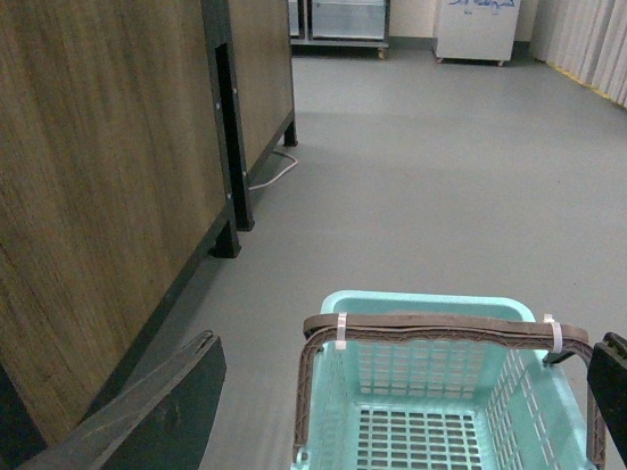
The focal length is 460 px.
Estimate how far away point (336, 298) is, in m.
0.58
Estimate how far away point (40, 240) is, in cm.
45.3
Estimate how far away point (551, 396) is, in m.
0.47
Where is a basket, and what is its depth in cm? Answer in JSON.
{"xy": [434, 421], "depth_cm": 68.5}
